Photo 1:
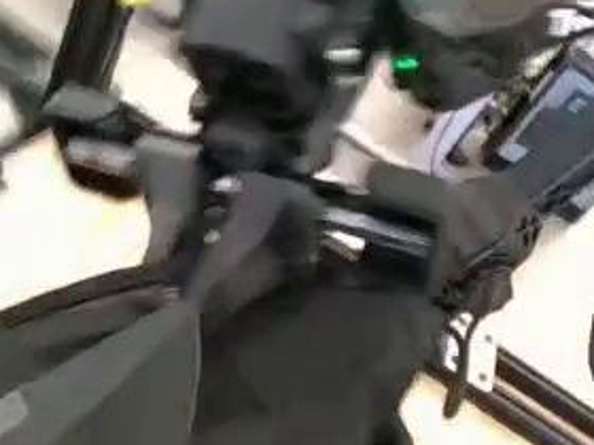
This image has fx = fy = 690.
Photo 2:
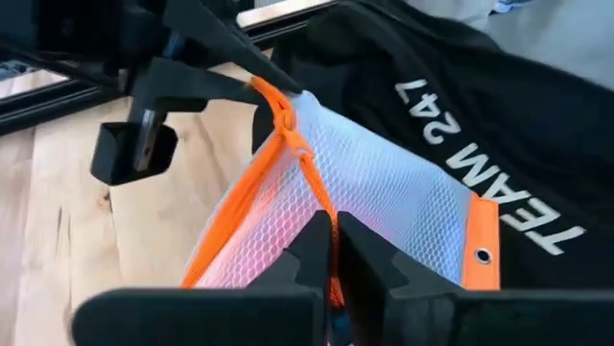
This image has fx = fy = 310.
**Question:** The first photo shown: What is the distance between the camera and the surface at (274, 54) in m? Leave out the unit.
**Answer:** 0.268

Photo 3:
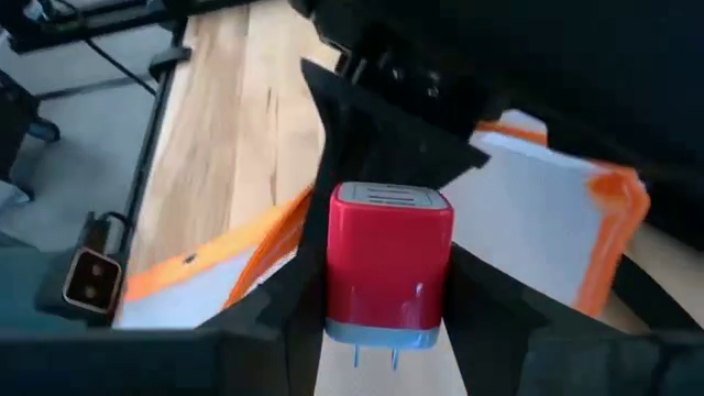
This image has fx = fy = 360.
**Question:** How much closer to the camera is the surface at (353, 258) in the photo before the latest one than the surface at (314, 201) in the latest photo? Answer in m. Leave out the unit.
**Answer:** 0.043

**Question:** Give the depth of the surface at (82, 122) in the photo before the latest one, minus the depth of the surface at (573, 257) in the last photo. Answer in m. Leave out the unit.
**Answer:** 0.203

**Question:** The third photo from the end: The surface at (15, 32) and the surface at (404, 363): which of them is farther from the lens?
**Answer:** surface at (15, 32)

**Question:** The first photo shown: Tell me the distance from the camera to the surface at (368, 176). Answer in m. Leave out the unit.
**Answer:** 0.281

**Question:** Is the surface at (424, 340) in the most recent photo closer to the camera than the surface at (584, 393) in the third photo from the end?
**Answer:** yes

